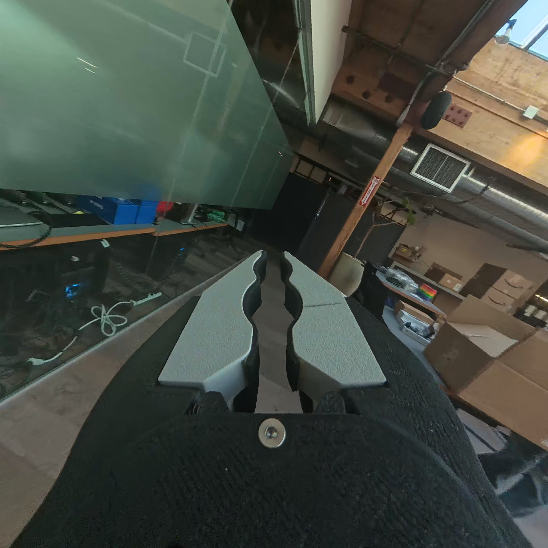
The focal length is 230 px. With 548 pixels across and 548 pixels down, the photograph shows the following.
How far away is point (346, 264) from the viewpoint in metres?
3.872

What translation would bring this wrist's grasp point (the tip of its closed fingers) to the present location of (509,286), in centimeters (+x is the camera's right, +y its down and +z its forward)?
(473.1, 25.7, 446.9)

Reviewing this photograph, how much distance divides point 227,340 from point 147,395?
2.6cm

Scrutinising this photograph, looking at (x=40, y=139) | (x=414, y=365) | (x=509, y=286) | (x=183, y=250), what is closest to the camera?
(x=414, y=365)

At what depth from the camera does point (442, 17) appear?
7.652 feet

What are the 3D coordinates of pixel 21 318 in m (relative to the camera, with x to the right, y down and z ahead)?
(-1.114, 0.197, 1.016)

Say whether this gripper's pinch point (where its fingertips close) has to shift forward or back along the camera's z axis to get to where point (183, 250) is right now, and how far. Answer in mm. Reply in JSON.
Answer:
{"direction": "forward", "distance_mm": 2041}

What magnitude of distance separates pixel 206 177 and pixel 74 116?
0.900 meters

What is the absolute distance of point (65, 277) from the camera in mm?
1078

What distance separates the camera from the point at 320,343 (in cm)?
7.5

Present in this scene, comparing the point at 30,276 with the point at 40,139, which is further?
the point at 30,276

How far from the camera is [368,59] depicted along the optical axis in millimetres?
3179

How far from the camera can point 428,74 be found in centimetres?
294.5

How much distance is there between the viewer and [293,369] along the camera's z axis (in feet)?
0.243

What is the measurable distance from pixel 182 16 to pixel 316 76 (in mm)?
2168

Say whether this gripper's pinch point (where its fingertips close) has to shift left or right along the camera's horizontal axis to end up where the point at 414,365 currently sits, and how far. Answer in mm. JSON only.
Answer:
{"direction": "right", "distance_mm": 42}

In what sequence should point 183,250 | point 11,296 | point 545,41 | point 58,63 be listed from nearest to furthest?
point 58,63
point 11,296
point 183,250
point 545,41

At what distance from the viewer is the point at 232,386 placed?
70 millimetres

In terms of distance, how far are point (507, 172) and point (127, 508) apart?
16.000 feet

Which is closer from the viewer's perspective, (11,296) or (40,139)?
(40,139)

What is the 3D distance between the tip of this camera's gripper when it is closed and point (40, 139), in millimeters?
894

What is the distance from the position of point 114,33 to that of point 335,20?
2459 mm

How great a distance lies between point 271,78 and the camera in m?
1.703

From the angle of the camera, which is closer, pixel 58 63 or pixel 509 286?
pixel 58 63

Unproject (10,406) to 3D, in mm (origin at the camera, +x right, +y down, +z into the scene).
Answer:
(-1104, 555, 964)

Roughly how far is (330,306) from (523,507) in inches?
93.88

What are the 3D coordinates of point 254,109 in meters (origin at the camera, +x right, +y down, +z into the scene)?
(-0.145, -1.203, 1.678)
